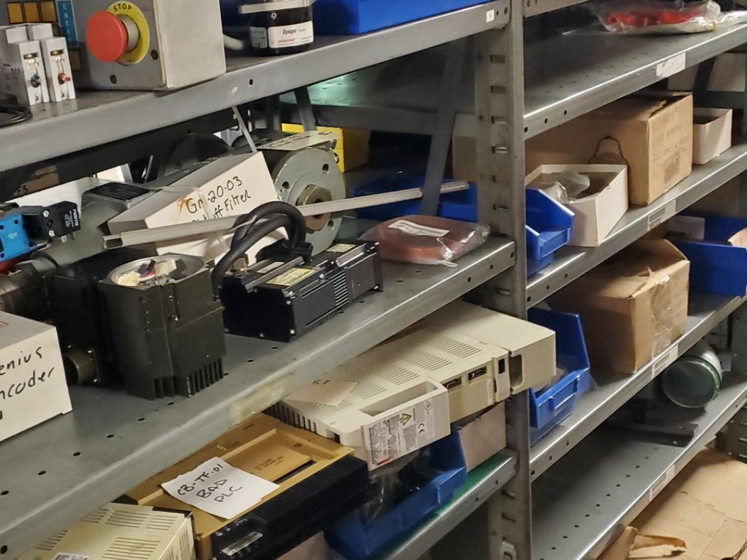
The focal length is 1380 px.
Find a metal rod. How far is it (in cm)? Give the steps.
Location: (236, 219)
Edges: (103, 243), (465, 186)
Apparent span = sqrt((465 - 103)^2 + (243 - 186)^2) = 366 px
Real span ≈ 36.0 cm
Distance = focal length * real span / apparent span = 1380 * 36.0 / 366 = 135.7 cm
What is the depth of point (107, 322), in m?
1.283
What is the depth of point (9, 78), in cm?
115.2
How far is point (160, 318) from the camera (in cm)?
124.3
